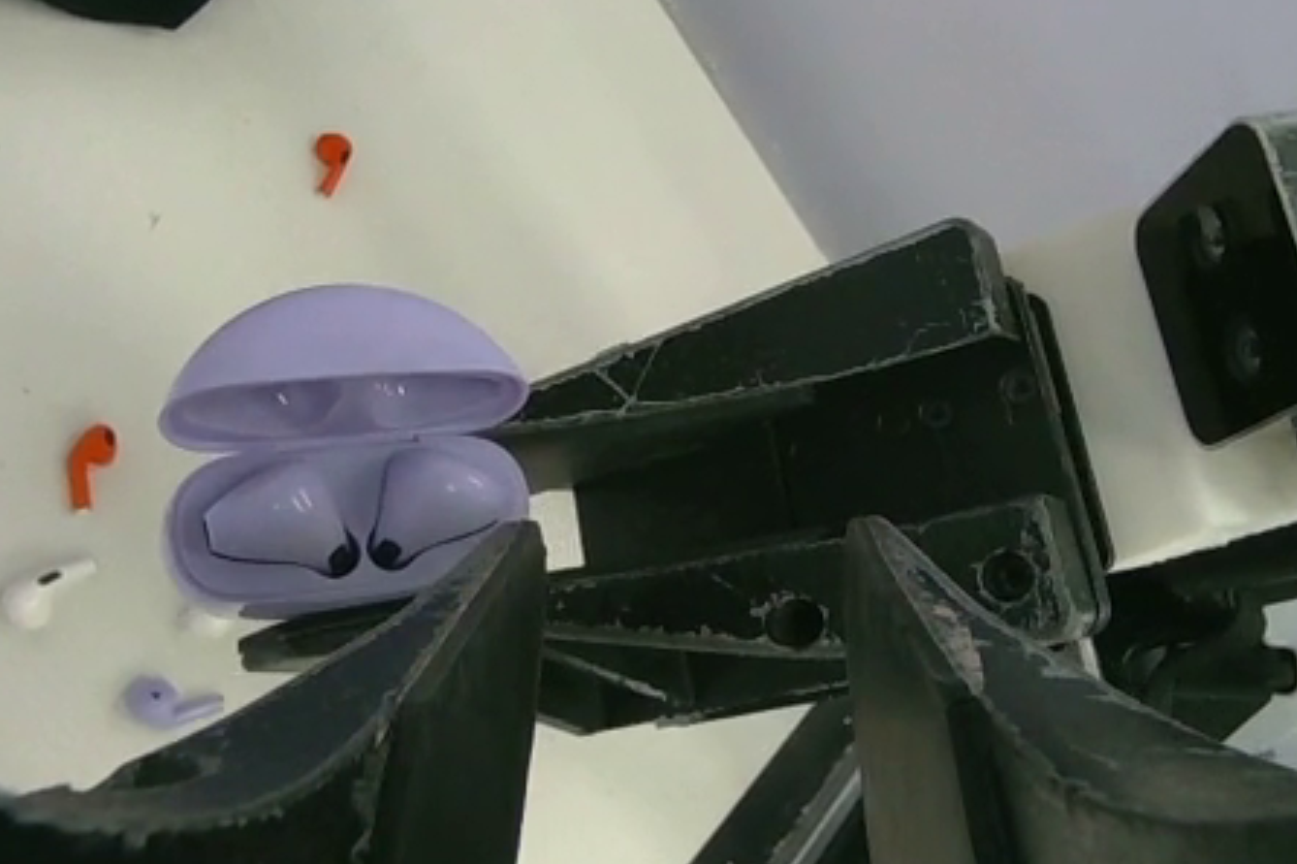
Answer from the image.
Between the lavender charging case near (330, 379) and the white earbud near (27, 603), the nearer to the camera turns out to be the lavender charging case.
From the white earbud near (27, 603) to the lavender earbud near (277, 516) it is twenty-nine centimetres.
The estimated depth of the lavender earbud near (277, 516) from the camera is fourteen centimetres.
